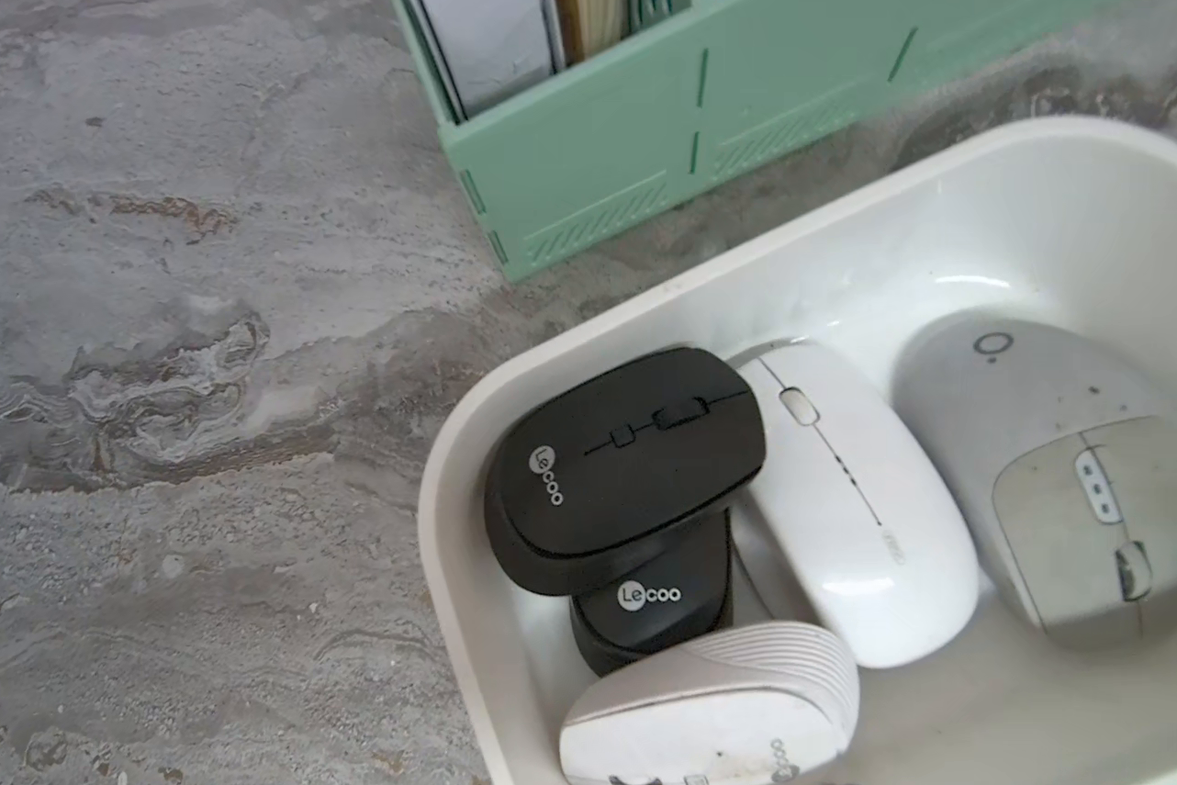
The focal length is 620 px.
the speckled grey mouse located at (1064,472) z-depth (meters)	0.182
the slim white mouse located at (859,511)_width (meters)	0.058
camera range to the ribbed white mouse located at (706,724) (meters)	0.181
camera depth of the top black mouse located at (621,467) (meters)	0.190
